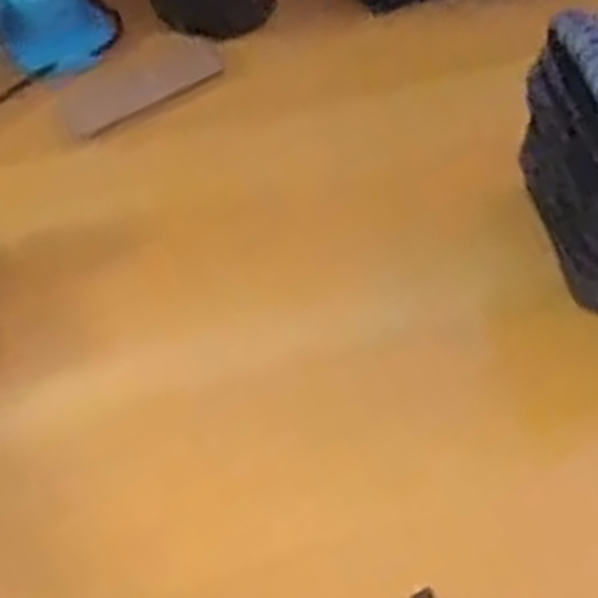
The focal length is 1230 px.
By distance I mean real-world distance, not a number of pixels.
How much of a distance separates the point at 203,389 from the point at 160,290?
54 millimetres

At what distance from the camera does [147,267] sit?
59.8 cm

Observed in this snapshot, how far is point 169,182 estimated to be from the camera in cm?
62.3

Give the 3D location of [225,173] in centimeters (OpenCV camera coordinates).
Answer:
(-3.8, -6.4, 63.4)

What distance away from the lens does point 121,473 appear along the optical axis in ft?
1.76

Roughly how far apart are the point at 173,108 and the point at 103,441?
192mm

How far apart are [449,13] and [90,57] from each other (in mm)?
197

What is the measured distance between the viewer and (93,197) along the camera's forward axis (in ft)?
1.98

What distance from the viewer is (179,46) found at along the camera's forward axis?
0.66 metres

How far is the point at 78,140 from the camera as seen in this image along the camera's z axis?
62.2cm

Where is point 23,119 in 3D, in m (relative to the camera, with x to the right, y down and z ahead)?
(-0.136, -0.089, 0.623)

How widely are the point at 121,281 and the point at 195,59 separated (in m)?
0.14

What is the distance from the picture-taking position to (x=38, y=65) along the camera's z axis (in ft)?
2.20

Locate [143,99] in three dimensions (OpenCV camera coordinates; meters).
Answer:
(-0.080, -0.103, 0.644)

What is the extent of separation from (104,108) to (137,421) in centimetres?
17.5

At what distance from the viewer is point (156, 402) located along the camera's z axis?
56.3 centimetres

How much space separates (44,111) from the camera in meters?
0.63
